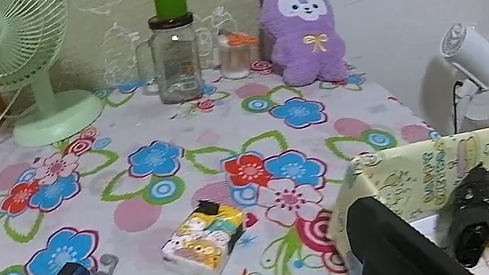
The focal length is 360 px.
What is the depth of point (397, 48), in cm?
74.7
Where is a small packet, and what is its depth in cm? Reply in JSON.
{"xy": [200, 246], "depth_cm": 29.0}
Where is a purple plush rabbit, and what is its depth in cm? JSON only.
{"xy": [297, 14], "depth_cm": 56.1}
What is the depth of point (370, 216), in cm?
9.0
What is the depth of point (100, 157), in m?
0.46
